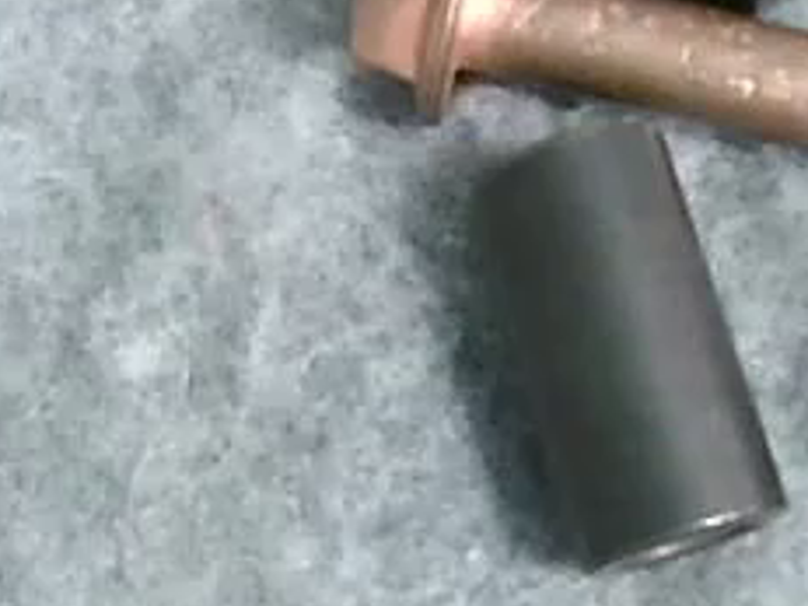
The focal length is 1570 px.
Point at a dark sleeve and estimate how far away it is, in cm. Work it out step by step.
Location: (624, 338)
Edge pixels: (544, 144), (687, 550)
Size in the image = √((687 − 544)² + (550 − 144)²) = 430 px
Physical size ≈ 3.5 cm
Distance from the camera = focal length × physical size ÷ size in the image = 1570 × 3.5 ÷ 430 = 12.8 cm
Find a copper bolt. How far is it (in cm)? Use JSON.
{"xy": [781, 68], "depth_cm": 12.9}
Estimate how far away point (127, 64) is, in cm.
14.1
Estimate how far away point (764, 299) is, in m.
0.13
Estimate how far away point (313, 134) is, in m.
0.14
